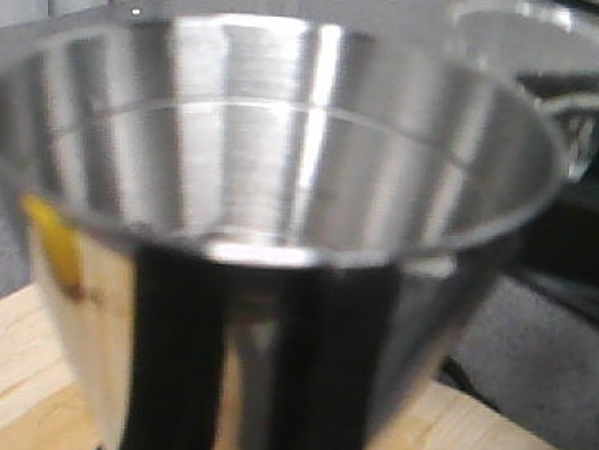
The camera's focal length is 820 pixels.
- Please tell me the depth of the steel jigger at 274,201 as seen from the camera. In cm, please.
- Around 11 centimetres.
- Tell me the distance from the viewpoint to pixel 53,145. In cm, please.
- Around 8 centimetres.
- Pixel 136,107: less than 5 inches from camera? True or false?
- True.
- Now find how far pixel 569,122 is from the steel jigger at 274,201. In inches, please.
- Around 6 inches.
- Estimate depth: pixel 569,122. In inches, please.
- Around 9 inches.
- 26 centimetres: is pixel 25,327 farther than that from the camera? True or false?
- True.
